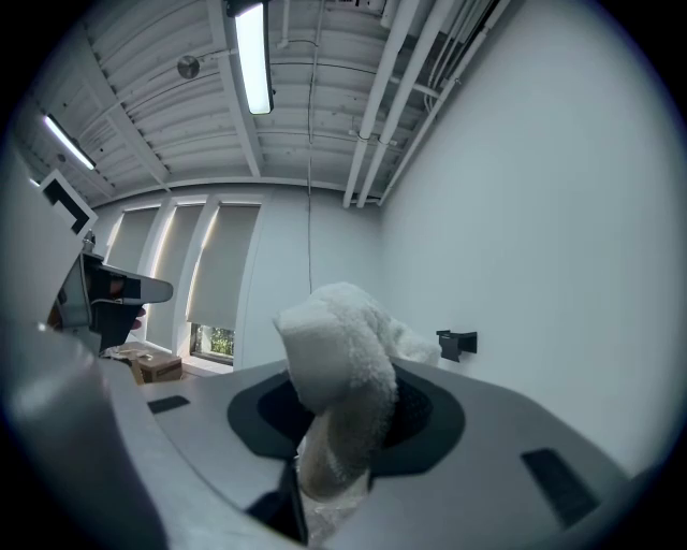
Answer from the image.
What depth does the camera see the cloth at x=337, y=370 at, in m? About 0.066 m.
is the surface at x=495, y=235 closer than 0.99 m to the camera Yes.
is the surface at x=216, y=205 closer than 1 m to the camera No.
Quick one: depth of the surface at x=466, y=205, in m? About 0.683 m.
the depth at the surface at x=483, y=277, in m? About 0.589 m.
